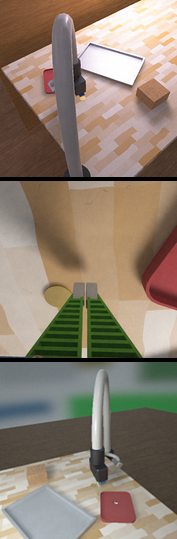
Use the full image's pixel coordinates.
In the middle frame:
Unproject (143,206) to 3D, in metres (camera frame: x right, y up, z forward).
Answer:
(0.035, 0.040, 0.099)

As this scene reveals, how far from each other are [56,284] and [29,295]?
0.029 meters

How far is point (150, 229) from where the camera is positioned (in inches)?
4.21

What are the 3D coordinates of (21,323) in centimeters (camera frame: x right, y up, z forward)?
(-7.1, -5.8, 16.4)

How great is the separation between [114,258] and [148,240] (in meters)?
0.027

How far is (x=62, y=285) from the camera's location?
0.442ft

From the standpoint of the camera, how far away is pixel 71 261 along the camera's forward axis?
0.121 m

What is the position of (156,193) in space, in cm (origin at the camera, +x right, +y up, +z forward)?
(4.1, 4.6, 9.5)

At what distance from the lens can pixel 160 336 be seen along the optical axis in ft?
0.558

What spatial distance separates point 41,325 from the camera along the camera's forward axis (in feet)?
0.541

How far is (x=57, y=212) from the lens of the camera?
10.1 centimetres

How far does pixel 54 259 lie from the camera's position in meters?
0.121

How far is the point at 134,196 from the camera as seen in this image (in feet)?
0.315

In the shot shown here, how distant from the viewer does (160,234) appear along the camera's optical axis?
10.9cm
